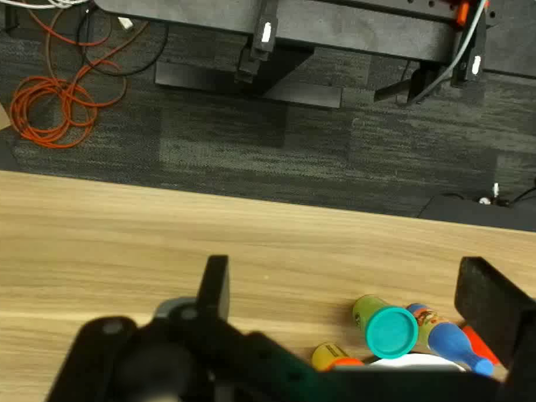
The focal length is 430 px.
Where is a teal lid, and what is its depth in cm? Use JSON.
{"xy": [392, 324], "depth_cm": 39.7}
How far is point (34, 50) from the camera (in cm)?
133.1
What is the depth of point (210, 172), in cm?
147.4
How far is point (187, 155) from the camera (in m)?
1.455
